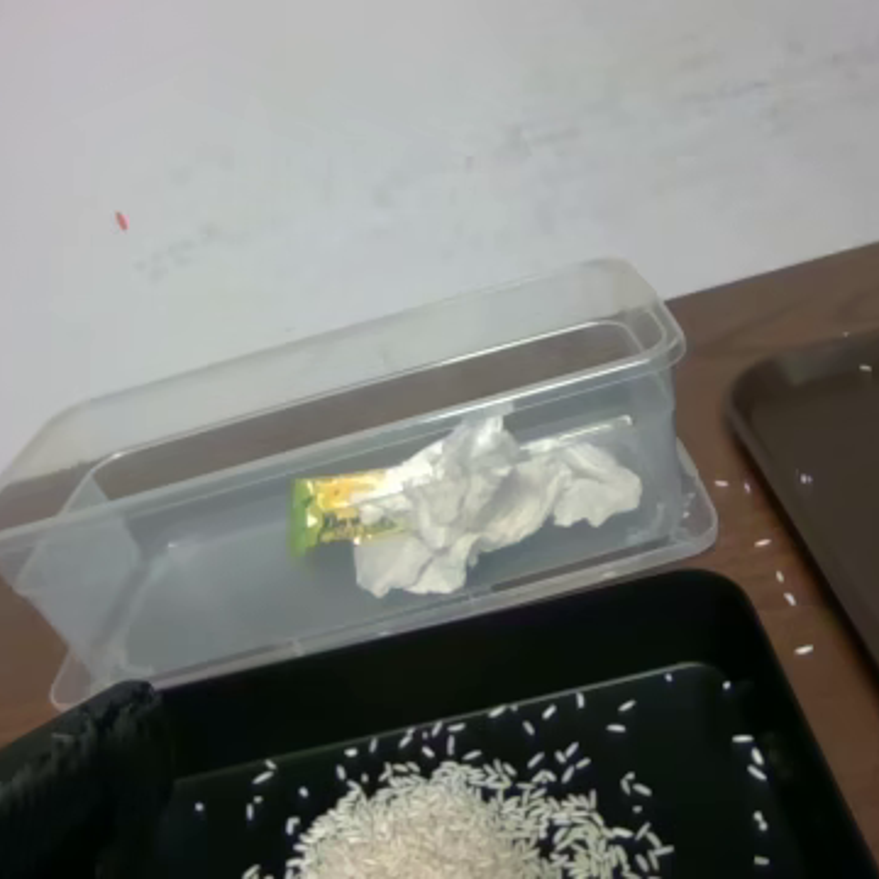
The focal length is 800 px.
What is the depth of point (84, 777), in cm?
7.9
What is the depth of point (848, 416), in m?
0.425
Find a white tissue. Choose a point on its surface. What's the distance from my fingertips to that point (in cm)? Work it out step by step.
Where the fingertips would meet: at (518, 721), depth ≈ 9.5 cm
White tissue: at (474, 491), depth ≈ 35.2 cm
Ahead = object depth - fingertip depth = 35.2 - 9.5 = 25.7 cm
Right of the fingertips ≈ -2.2 cm
Down from the fingertips ≈ -1.1 cm
Distance = √(ahead² + right² + down²) = √(25.7² + (-2.2)² + (-1.1)²) = 25.8 cm
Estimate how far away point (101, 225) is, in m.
0.546
